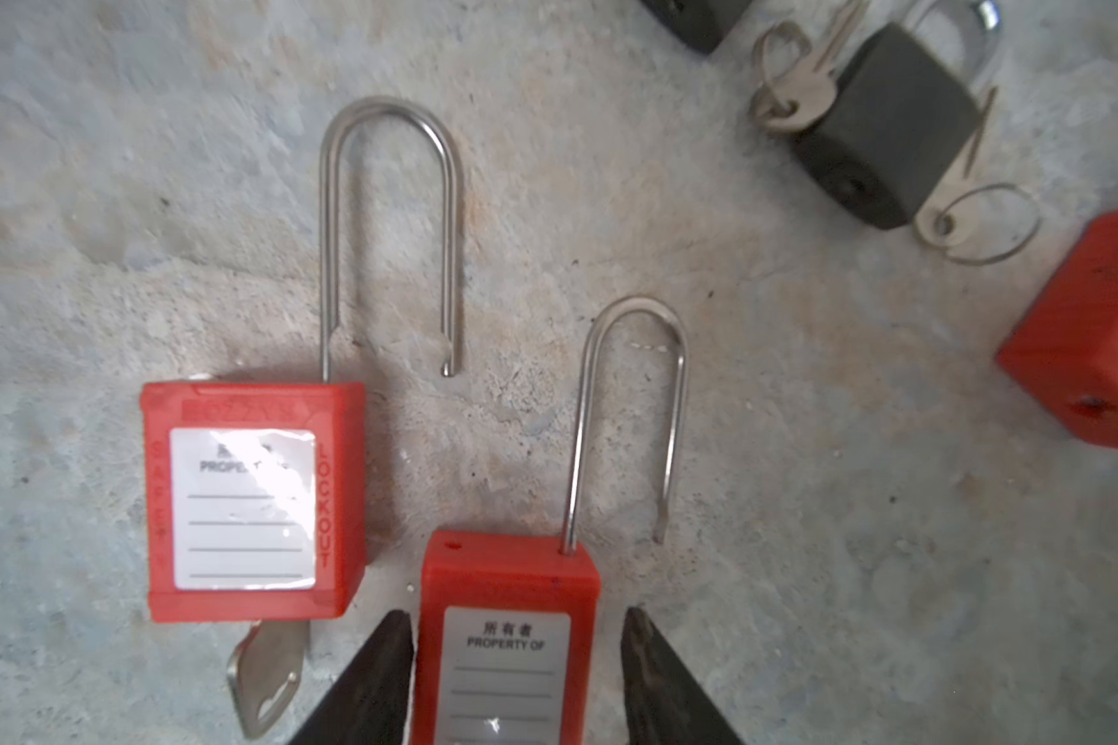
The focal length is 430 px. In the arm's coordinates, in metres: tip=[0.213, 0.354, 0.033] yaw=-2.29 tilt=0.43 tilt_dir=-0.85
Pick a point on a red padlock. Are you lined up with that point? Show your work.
Red padlock: pixel (508, 591)
Going straight down, the gripper lands at: (500, 636)
Gap right in the image: about 0.002 m
Gap up in the image: about 0.010 m
Image right, in the arm's axes = (cos(yaw), sin(yaw)) = (cos(-2.29), sin(-2.29)) = (-0.659, -0.752)
Image up, in the arm's axes = (-sin(yaw), cos(yaw)) = (0.752, -0.659)
Move = gap right * image right + gap up * image up = 0.002 * (-0.659, -0.752) + 0.010 * (0.752, -0.659) = (0.006, -0.008) m
Goal = tip + move = (0.213, 0.354) + (0.006, -0.008) = (0.219, 0.346) m
Length of the move = sqrt(0.006^2 + (-0.008)^2) = 0.010 m
Lined up (within 0.02 m)? 0.010 < 0.02, so yes
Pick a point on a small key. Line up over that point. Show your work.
Small key: pixel (794, 100)
Going straight down, the gripper lands at: (500, 636)
Gap right in the image: about 0.070 m
Gap up in the image: about 0.113 m
Image right, in the arm's axes = (cos(yaw), sin(yaw)) = (cos(-2.29), sin(-2.29)) = (-0.659, -0.752)
Image up, in the arm's axes = (-sin(yaw), cos(yaw)) = (0.752, -0.659)
Move = gap right * image right + gap up * image up = 0.070 * (-0.659, -0.752) + 0.113 * (0.752, -0.659) = (0.039, -0.127) m
Goal = tip + move = (0.213, 0.354) + (0.039, -0.127) = (0.252, 0.227) m
Length of the move = sqrt(0.039^2 + (-0.127)^2) = 0.133 m
Lined up before moving (within 0.02 m)? 0.133 >= 0.02, so no
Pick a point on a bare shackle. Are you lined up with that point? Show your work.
Bare shackle: pixel (627, 305)
Going straight down, the gripper lands at: (500, 636)
Gap right in the image: about 0.032 m
Gap up in the image: about 0.068 m
Image right, in the arm's axes = (cos(yaw), sin(yaw)) = (cos(-2.29), sin(-2.29)) = (-0.659, -0.752)
Image up, in the arm's axes = (-sin(yaw), cos(yaw)) = (0.752, -0.659)
Move = gap right * image right + gap up * image up = 0.032 * (-0.659, -0.752) + 0.068 * (0.752, -0.659) = (0.030, -0.069) m
Goal = tip + move = (0.213, 0.354) + (0.030, -0.069) = (0.243, 0.285) m
Length of the move = sqrt(0.030^2 + (-0.069)^2) = 0.075 m
Lined up (within 0.02 m)? 0.075 >= 0.02, so no
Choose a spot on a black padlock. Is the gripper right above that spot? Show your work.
Black padlock: pixel (879, 150)
Going straight down, the gripper lands at: (500, 636)
Gap right in the image: about 0.086 m
Gap up in the image: about 0.101 m
Image right, in the arm's axes = (cos(yaw), sin(yaw)) = (cos(-2.29), sin(-2.29)) = (-0.659, -0.752)
Image up, in the arm's axes = (-sin(yaw), cos(yaw)) = (0.752, -0.659)
Move = gap right * image right + gap up * image up = 0.086 * (-0.659, -0.752) + 0.101 * (0.752, -0.659) = (0.019, -0.131) m
Goal = tip + move = (0.213, 0.354) + (0.019, -0.131) = (0.232, 0.223) m
Length of the move = sqrt(0.019^2 + (-0.131)^2) = 0.132 m
Lined up (within 0.02 m)? 0.132 >= 0.02, so no
